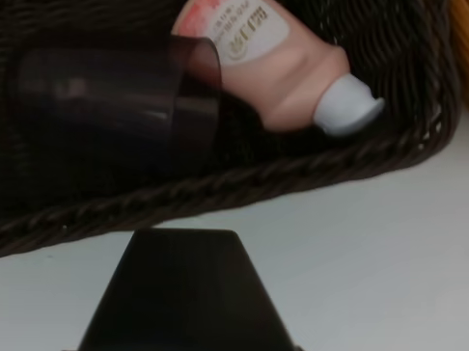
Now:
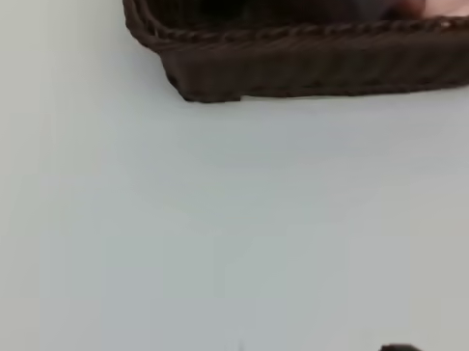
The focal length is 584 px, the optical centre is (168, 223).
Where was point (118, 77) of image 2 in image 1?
out of view
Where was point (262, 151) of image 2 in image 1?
[44, 289]
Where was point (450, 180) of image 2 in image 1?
[280, 292]
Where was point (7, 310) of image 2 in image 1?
out of view
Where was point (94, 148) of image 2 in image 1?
out of view
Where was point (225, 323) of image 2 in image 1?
out of view
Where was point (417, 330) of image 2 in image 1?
out of view
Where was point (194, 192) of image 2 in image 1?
out of view
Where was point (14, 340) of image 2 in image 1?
out of view
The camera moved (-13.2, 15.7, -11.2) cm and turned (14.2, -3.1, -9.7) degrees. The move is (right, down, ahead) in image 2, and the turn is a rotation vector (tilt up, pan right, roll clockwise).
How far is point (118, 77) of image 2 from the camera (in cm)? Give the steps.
In image 1: out of view, so can't triangulate
Depth by eye ~ 44.6 cm
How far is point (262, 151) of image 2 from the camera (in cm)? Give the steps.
In image 1: (44, 289)
Lens distortion: small
Without the rotation = (44, 289) rotated by (-14.2, 3.1, 9.7) degrees = (48, 420)
Shift in y = 420 - 151 = 269 px
Pixels from centre = 420 - 223 = 197 px
Depth = (focal length * move down - pixels from centre * move ahead) / shift = (584 * 15.7 - 197 * (-11.2)) / 269 = (9168.8 - (-2206.4)) / 269 = 11375.2 / 269 = 42.3 cm
